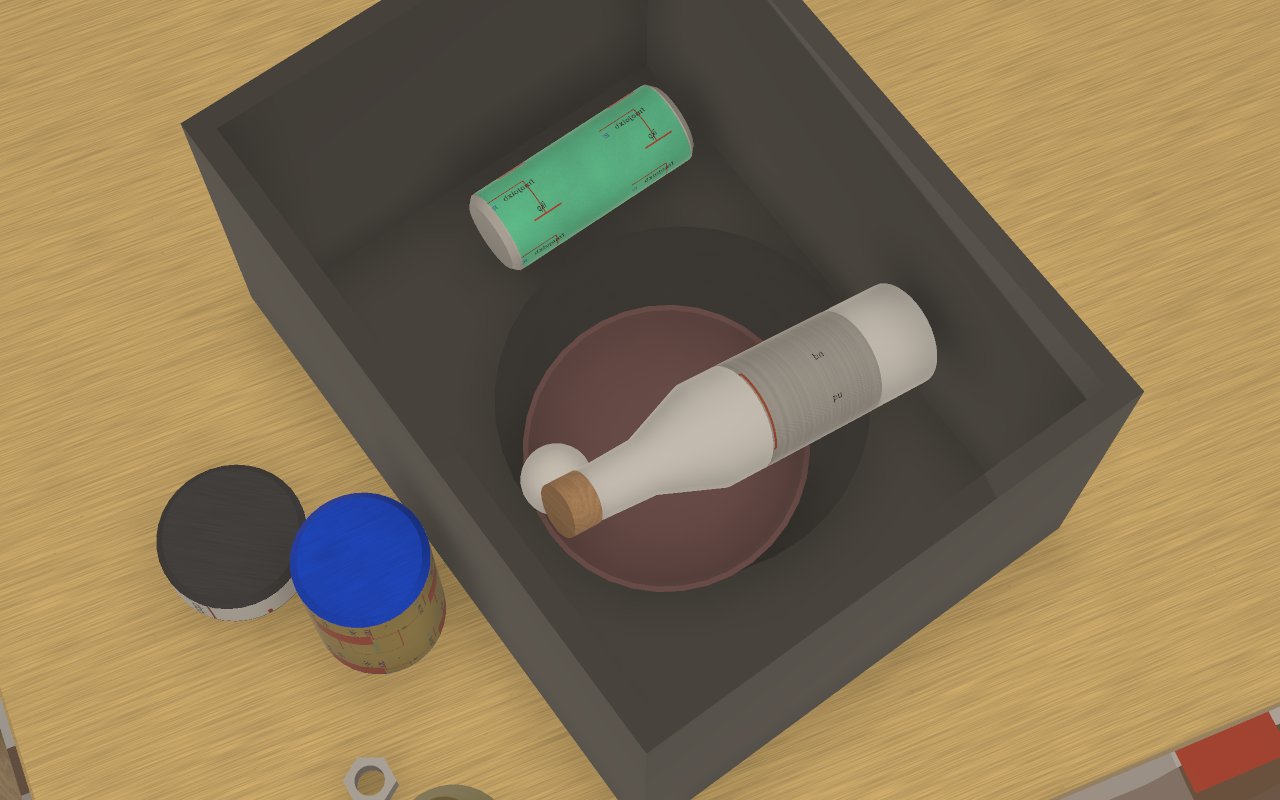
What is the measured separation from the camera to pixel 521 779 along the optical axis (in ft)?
3.91

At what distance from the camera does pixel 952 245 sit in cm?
110.2

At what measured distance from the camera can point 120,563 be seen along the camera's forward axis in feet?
4.06

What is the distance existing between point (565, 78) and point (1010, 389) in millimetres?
340

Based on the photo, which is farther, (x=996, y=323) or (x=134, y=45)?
(x=134, y=45)

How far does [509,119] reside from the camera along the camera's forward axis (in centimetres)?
129.1

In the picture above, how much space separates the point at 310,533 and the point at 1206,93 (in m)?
0.63

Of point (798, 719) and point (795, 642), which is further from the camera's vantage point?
point (798, 719)

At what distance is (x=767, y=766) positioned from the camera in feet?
3.92

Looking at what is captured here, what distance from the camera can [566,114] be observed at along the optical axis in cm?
133.6

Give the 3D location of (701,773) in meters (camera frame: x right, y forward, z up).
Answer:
(0.033, 1.135, -0.198)

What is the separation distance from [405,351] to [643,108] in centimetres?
20.3

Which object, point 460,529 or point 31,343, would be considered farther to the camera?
point 31,343

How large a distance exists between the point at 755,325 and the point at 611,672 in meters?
0.35

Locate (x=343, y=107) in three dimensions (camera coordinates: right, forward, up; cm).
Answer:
(-15.9, 115.4, 15.7)

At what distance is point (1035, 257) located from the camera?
4.293 feet

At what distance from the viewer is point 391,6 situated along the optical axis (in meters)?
1.12
